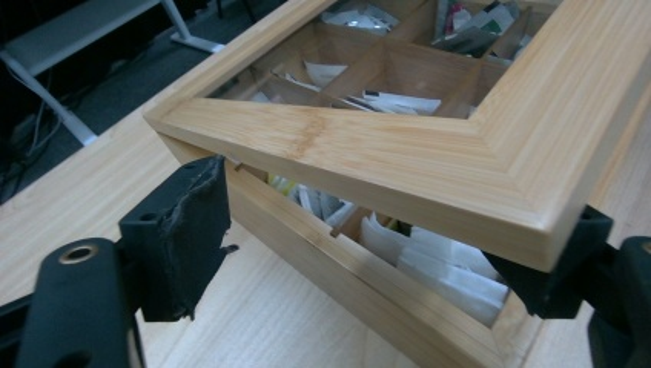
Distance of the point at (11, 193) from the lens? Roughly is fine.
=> The camera is 137 centimetres from the point at (11, 193).
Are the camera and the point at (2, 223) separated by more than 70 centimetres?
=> no
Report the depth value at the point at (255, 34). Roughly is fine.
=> Roughly 26 centimetres from the viewpoint.
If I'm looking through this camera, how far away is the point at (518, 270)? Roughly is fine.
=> The depth is 7 centimetres.
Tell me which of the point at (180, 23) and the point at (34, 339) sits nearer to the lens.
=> Should be the point at (34, 339).
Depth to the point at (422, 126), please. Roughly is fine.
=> The point at (422, 126) sits about 8 centimetres away.
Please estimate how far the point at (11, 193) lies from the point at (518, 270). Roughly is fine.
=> roughly 187 centimetres
